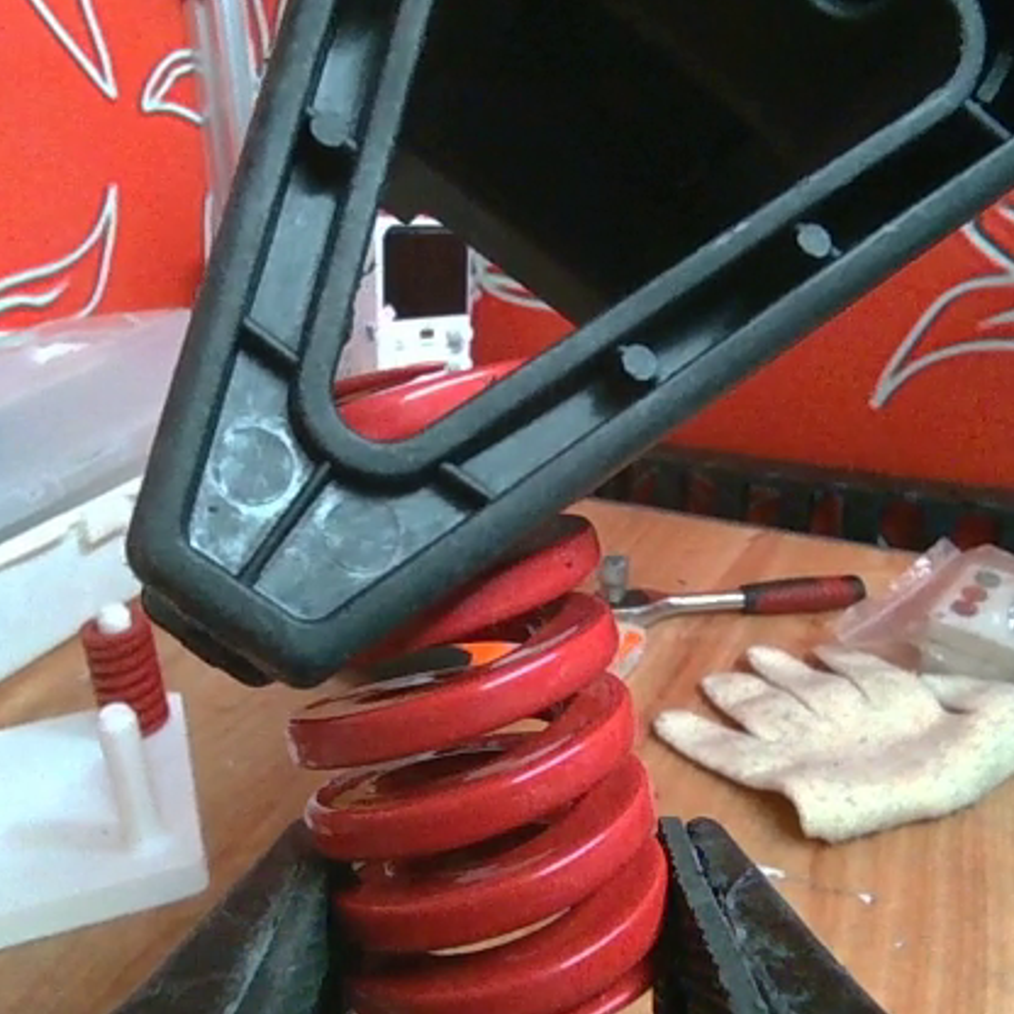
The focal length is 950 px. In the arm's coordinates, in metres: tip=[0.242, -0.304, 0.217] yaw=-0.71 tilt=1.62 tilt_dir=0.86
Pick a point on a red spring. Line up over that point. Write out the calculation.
Red spring: pixel (118, 639)
Spot straight below the gripper: (506, 862)
Error right in the picture ≈ -0.174 m
Error up in the picture ≈ 0.274 m
Picture right, in the arm's axes = (cos(yaw), sin(yaw)) = (cos(-0.71), sin(-0.71)) = (0.758, -0.652)
Picture up, in the arm's axes = (-sin(yaw), cos(yaw)) = (0.652, 0.758)
Move = error right * picture right + error up * picture up = -0.174 * (0.758, -0.652) + 0.274 * (0.652, 0.758) = (0.047, 0.321) m
Goal = tip + move = (0.242, -0.304) + (0.047, 0.321) = (0.289, 0.017) m
Length of the move = sqrt(0.047^2 + 0.321^2) = 0.324 m
Lined up before moving (within 0.02 m)? 0.324 >= 0.02, so no
